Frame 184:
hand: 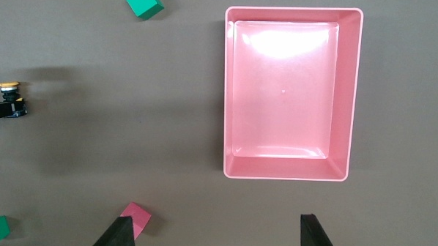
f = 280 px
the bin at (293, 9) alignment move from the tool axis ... right by 5 inches, up by 8 inches
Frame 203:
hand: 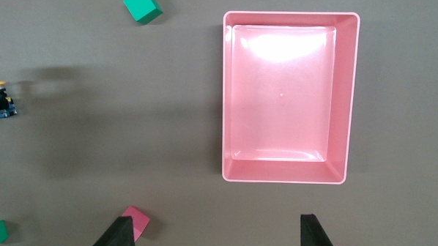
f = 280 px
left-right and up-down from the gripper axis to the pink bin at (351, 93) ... right by 9 inches, up by 2 inches
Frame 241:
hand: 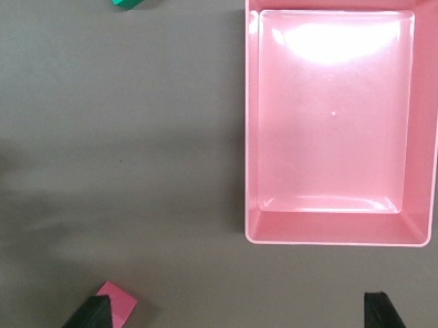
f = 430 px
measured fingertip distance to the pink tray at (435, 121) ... 17 inches
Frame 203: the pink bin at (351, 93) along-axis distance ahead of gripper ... 14 inches
